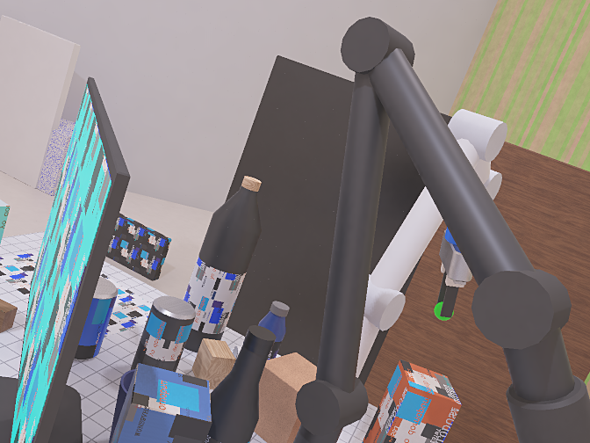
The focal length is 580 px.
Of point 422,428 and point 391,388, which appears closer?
point 422,428

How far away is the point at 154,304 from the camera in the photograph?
0.825m

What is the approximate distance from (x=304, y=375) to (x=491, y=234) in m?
0.444

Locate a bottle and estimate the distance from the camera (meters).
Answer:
(223, 264), 0.951 meters

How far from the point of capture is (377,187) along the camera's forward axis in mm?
640

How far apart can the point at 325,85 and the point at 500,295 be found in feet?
5.565

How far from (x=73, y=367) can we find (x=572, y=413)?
2.103 feet

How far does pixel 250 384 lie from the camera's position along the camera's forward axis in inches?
23.26

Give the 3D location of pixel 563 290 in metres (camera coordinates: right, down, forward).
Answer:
(0.212, 0.055, 0.470)

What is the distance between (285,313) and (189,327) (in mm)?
183

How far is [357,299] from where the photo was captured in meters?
0.640

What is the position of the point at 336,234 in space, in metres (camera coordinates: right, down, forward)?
(0.046, 0.014, 0.648)

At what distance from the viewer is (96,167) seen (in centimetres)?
42.4

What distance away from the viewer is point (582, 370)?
5.868 feet

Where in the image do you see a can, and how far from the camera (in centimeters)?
[165, 333], 81.5 centimeters

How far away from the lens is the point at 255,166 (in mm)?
2169

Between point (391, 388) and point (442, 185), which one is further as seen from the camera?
point (391, 388)

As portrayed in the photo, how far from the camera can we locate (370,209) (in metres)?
0.637

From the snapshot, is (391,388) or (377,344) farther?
(377,344)
